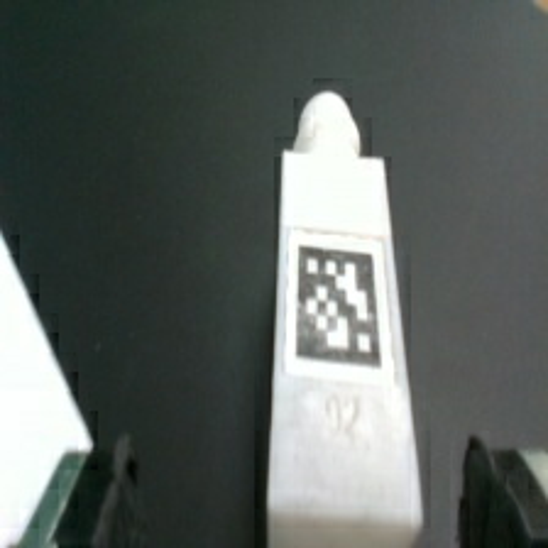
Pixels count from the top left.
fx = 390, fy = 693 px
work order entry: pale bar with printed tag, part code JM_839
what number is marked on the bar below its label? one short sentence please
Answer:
the number 02 is marked on it.
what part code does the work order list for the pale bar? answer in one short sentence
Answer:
the part code listed is JM_839.
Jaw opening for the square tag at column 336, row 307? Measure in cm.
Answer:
2.5
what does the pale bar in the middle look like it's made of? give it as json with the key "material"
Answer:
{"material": "plastic"}
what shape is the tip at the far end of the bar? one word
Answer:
rounded
